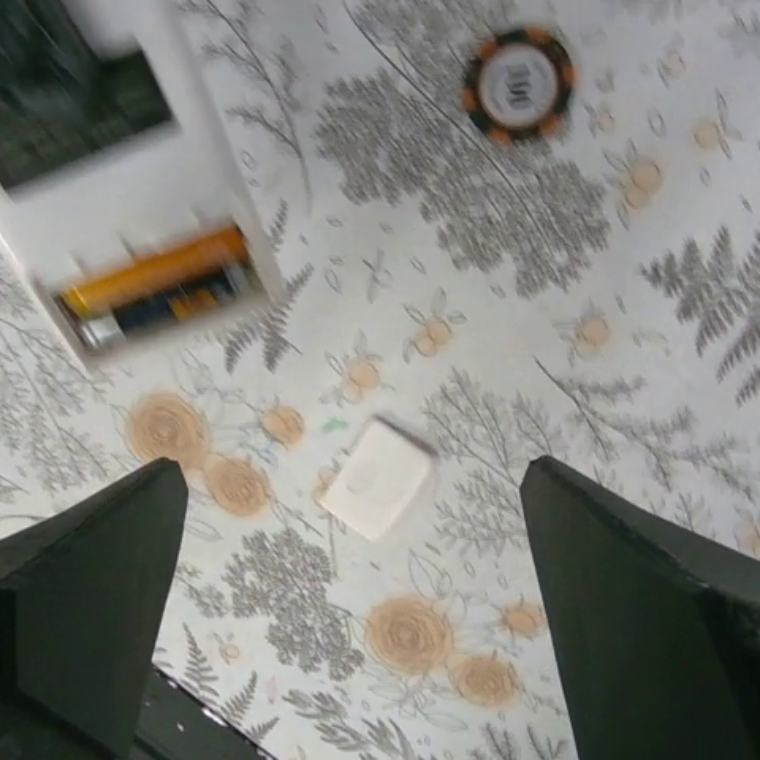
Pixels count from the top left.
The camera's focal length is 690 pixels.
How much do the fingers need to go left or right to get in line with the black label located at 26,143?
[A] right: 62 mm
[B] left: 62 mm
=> B
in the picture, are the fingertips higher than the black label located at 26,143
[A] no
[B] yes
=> A
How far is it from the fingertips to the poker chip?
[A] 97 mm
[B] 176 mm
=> B
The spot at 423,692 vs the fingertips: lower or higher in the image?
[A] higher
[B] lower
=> B
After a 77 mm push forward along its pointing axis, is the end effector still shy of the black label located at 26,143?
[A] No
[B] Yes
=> A
